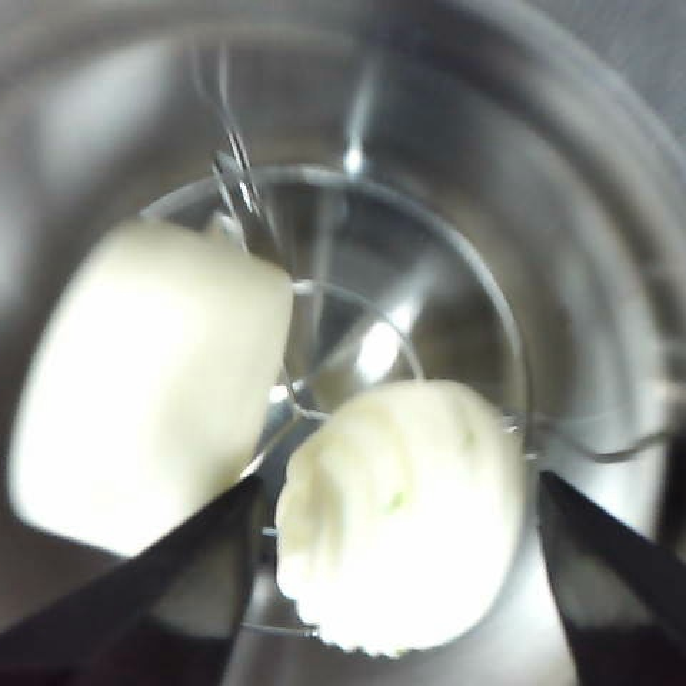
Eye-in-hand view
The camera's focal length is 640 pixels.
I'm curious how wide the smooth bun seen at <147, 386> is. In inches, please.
Around 1.6 inches.
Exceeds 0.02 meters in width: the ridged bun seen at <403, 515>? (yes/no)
Yes.
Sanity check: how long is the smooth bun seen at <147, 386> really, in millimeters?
Around 58 millimeters.
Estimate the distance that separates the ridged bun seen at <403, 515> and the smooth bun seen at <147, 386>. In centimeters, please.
Around 5.0 centimeters.
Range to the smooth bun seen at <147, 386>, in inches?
Around 4.3 inches.
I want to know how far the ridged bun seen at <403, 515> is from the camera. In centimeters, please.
Around 11.7 centimeters.
